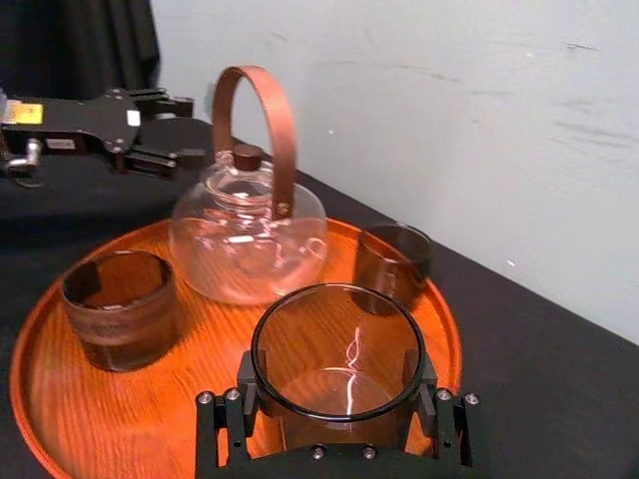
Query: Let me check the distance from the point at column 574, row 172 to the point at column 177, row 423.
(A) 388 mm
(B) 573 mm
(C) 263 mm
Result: A
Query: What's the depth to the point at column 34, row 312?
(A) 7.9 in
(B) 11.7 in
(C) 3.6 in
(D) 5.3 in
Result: B
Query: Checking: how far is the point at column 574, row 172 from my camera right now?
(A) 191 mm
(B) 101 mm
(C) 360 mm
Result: C
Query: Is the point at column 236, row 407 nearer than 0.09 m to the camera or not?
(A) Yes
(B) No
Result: B
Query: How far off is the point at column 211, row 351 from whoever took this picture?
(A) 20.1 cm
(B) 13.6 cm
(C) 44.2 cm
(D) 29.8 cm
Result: D
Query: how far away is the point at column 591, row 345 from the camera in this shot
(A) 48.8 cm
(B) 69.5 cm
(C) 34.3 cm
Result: C
